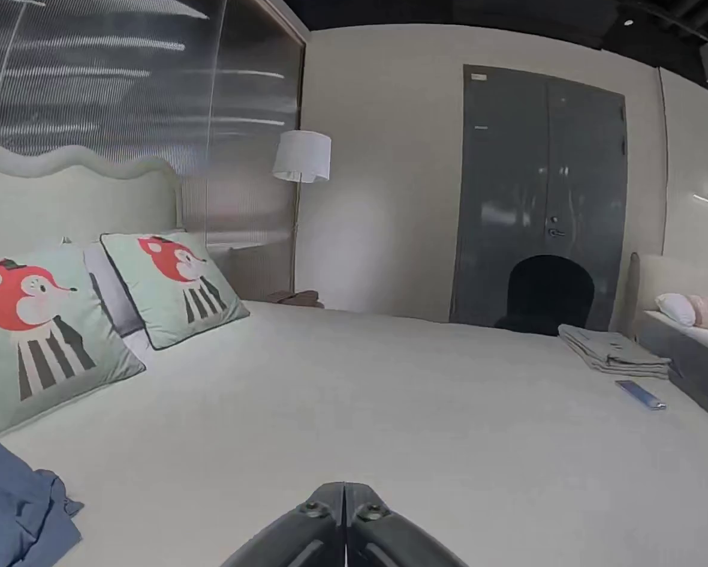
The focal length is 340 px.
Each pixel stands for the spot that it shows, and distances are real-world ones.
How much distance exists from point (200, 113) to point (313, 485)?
6.293 ft

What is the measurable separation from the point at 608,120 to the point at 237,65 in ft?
9.371

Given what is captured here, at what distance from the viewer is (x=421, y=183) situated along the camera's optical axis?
8.737 feet

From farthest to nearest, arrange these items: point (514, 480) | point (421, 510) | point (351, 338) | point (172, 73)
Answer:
point (172, 73) > point (351, 338) > point (514, 480) > point (421, 510)

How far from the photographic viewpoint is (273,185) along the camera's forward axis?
251.2cm

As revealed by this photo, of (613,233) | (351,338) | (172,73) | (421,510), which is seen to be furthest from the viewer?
(613,233)

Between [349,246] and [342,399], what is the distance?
2326mm

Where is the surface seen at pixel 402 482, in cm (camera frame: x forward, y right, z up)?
(38.1, 6.3, -25.1)

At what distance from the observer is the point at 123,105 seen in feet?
3.687

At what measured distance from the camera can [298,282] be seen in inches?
119.08

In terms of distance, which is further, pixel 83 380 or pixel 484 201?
pixel 484 201

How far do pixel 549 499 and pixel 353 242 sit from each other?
2.612 metres

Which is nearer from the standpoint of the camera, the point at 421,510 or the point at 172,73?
the point at 421,510

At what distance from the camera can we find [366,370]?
74.4cm

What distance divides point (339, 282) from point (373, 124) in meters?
1.377

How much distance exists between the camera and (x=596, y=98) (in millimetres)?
2171

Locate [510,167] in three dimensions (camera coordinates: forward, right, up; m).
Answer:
(2.473, 1.230, 0.964)

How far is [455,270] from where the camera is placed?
8.830 ft

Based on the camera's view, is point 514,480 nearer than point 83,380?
Yes

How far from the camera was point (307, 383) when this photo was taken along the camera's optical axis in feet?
2.184

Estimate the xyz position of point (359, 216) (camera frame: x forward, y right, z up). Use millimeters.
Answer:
(2813, 44, 560)

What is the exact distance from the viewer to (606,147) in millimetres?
2222

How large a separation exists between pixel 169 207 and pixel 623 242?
3.199 m
